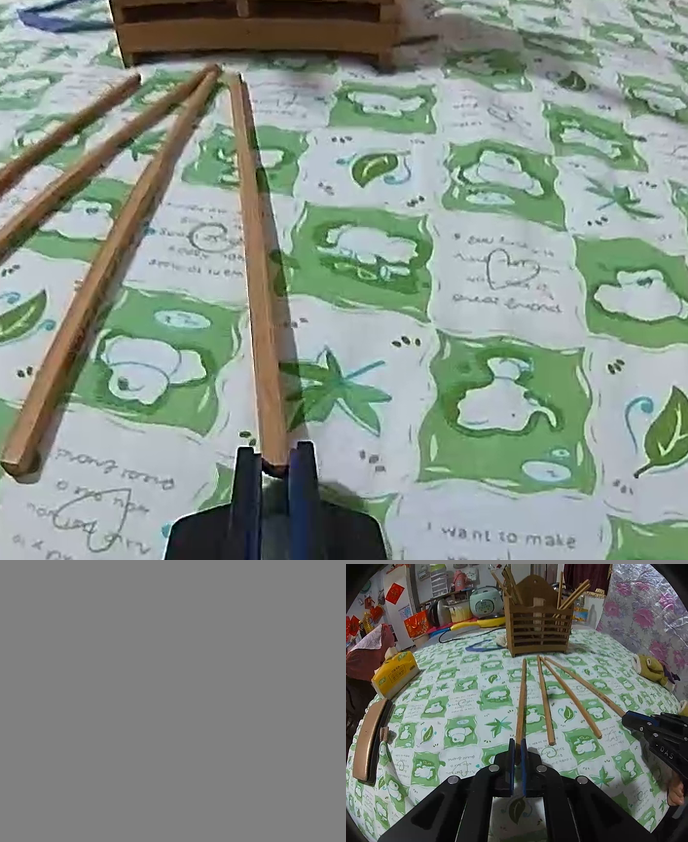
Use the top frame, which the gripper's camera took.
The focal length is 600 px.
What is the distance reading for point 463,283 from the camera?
17.1 cm

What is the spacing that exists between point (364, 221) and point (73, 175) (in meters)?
0.108

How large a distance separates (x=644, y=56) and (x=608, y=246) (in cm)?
19.3

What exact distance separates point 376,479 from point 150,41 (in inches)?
9.69

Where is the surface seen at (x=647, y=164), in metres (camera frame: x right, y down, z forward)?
(0.125, -0.048, 0.220)

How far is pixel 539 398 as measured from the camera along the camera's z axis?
14.3cm

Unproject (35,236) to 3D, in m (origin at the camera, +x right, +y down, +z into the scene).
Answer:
(-0.105, -0.016, 0.186)

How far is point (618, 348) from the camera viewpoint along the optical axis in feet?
0.506

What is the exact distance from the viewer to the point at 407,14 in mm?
319

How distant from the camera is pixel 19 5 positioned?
1.262 ft

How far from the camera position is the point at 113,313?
16.2cm

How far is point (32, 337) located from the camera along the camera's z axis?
154 millimetres

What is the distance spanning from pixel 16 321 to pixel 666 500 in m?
0.183

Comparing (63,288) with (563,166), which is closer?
(63,288)

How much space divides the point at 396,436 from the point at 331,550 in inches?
2.05

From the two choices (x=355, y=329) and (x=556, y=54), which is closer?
(x=355, y=329)

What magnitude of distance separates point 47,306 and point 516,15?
31.7 cm

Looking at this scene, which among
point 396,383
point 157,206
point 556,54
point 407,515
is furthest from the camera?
point 556,54

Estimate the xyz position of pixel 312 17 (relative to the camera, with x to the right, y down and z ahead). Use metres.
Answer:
(-0.013, -0.124, 0.264)

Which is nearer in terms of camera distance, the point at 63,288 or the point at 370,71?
the point at 63,288

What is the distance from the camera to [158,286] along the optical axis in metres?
0.171

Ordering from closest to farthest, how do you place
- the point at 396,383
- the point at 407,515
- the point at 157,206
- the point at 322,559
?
1. the point at 322,559
2. the point at 407,515
3. the point at 396,383
4. the point at 157,206

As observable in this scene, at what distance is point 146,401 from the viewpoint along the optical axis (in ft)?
0.464
